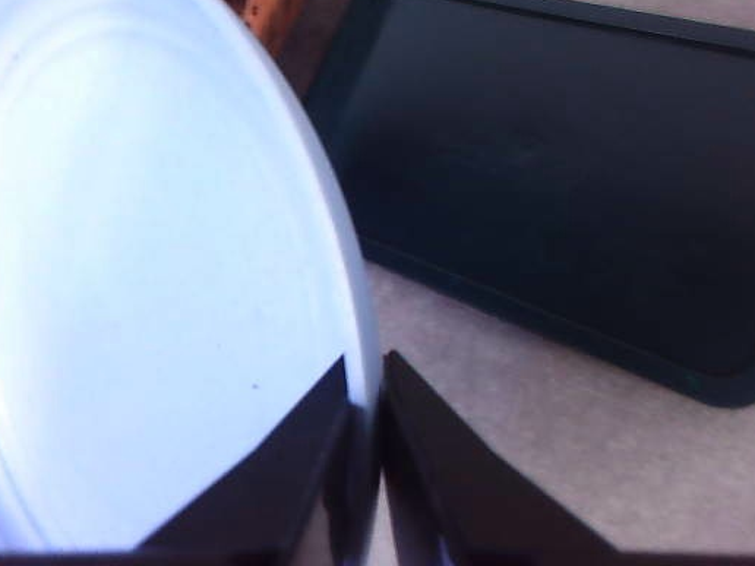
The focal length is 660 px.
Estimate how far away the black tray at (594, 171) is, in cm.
32.8
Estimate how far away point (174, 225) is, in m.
0.16
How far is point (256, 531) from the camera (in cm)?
6.8
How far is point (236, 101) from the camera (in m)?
0.14
